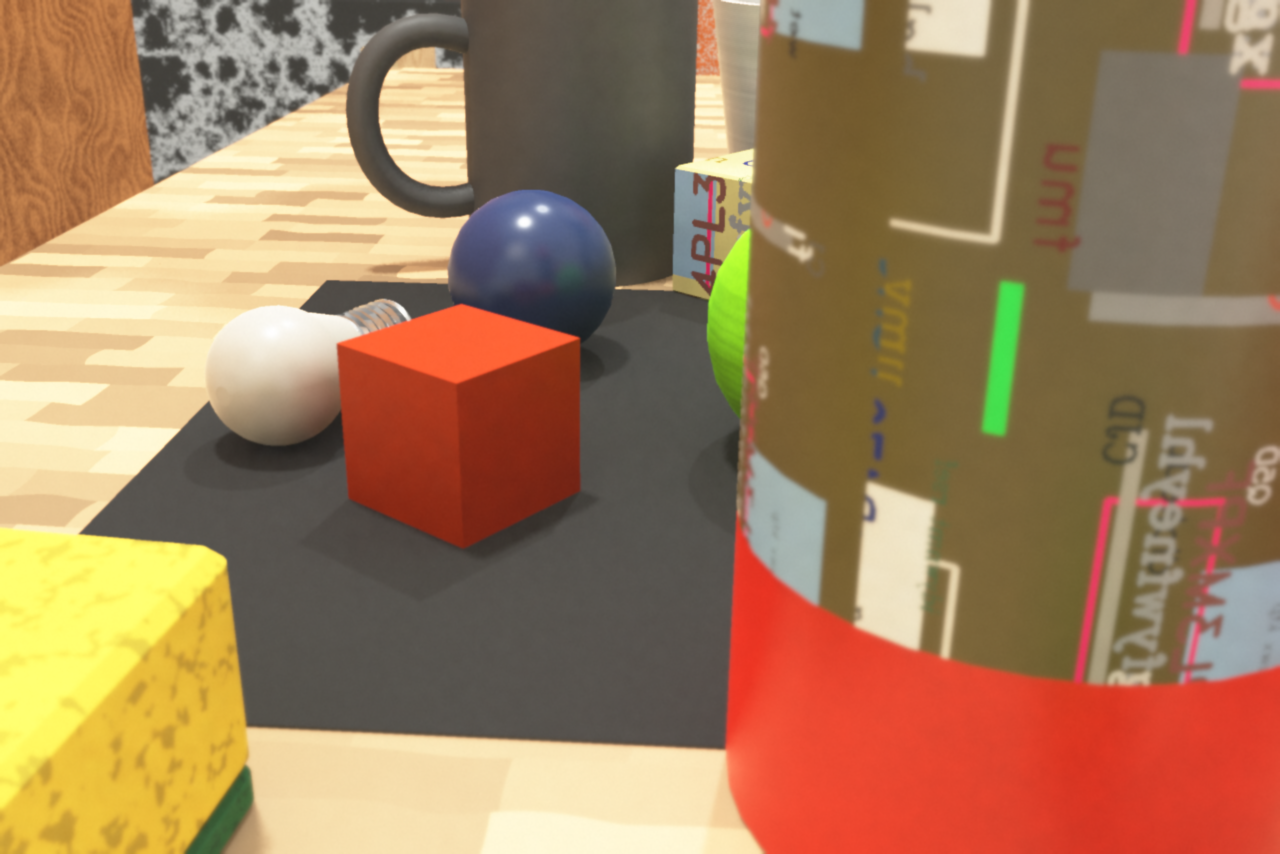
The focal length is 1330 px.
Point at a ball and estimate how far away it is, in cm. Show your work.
Pixel: (535, 263)
Edges: (457, 235), (615, 282)
Apparent size = sqrt((615 - 457)^2 + (282 - 235)^2) = 165 px
True size: about 4.1 cm
Distance from the camera = focal length * true size / apparent size = 1330 * 4.1 / 165 = 33.0 cm
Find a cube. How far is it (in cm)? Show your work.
Pixel: (461, 421)
Edges: (344, 435), (579, 417)
Apparent size = sqrt((579 - 344)^2 + (435 - 417)^2) = 236 px
True size: about 4.6 cm
Distance from the camera = focal length * true size / apparent size = 1330 * 4.6 / 236 = 25.9 cm
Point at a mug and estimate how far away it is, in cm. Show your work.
Pixel: (553, 113)
Edges: (351, 143), (693, 143)
Apparent size = 693 - 351 = 342 px
True size: about 10.3 cm
Distance from the camera = focal length * true size / apparent size = 1330 * 10.3 / 342 = 40.1 cm
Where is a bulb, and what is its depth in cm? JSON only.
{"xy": [285, 368], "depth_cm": 27.3}
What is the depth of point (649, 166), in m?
0.397
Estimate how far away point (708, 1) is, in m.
2.856
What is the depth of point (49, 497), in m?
0.266
